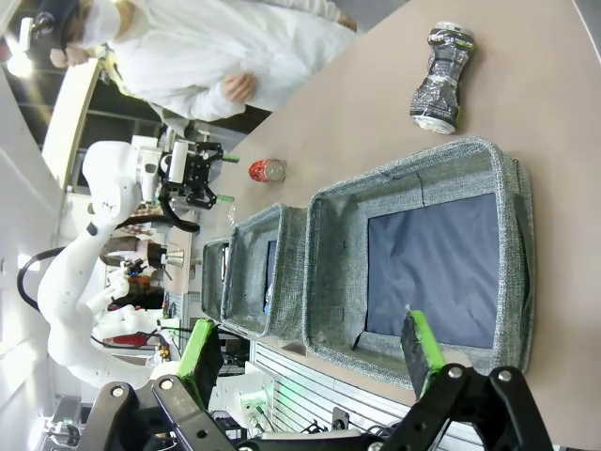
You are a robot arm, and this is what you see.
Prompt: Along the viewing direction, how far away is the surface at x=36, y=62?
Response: 3518 mm

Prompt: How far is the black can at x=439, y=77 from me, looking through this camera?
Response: 343 mm

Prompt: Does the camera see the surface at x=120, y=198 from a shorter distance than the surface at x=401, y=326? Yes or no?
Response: no

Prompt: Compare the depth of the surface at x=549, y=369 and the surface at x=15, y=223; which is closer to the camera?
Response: the surface at x=549, y=369

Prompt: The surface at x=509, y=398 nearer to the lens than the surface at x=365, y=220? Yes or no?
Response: yes

